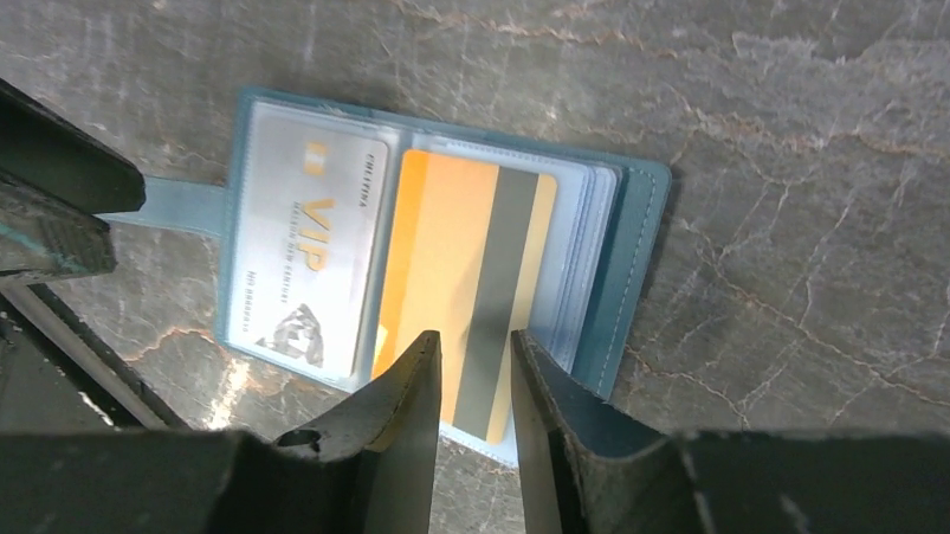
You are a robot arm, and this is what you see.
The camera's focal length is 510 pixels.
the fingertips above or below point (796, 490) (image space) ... above
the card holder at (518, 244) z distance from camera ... 0.156m
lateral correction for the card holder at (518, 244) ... right
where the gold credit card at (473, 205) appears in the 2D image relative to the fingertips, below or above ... above
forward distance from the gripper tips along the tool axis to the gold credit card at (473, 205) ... 0.038m
